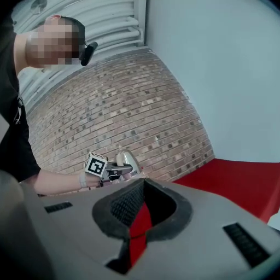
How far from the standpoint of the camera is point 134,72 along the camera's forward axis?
80.3 centimetres

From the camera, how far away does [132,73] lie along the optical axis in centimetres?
80.2

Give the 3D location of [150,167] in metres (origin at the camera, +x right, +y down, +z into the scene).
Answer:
(0.088, 0.233, 0.672)

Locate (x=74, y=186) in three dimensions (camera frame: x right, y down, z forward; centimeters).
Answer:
(-26.3, 18.7, 25.8)

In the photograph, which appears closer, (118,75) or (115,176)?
(115,176)

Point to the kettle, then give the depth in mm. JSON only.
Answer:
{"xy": [125, 160], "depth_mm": 442}

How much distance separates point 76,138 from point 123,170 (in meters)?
0.690

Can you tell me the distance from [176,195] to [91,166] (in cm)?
29.7

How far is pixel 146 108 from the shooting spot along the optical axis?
739 millimetres

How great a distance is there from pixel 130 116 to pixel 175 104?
0.475 meters

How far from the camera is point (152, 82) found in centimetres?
78.0

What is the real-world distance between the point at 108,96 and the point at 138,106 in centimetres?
32.8

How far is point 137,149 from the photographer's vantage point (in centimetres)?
69.2

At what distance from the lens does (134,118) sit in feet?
2.388

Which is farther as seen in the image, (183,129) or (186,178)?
(183,129)

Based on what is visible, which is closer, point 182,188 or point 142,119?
point 182,188

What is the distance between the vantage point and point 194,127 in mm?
710

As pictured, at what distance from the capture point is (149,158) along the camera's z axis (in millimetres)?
682
